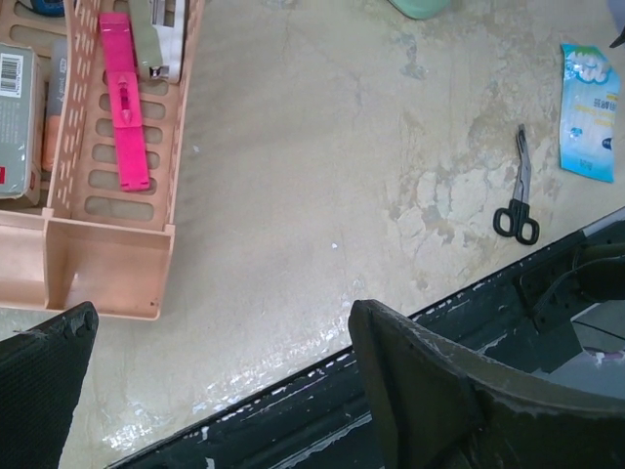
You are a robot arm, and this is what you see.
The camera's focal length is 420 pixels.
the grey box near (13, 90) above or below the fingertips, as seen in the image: above
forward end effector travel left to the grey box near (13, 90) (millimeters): 201
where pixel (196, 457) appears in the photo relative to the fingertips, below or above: below
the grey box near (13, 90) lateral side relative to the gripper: left
